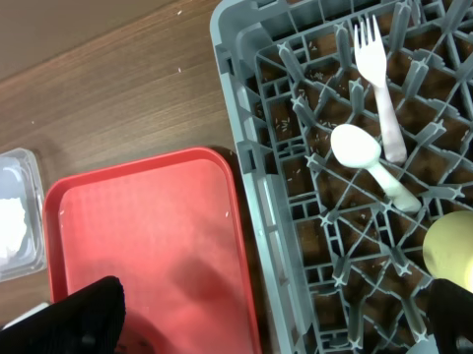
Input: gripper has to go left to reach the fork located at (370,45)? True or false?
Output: False.
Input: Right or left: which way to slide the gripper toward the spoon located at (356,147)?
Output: The answer is right.
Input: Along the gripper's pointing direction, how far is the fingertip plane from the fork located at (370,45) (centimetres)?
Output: Something like 21.7 cm.
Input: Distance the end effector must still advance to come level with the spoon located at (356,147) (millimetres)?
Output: That'd be 157 mm.
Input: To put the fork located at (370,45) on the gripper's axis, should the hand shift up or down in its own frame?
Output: You'd move up.
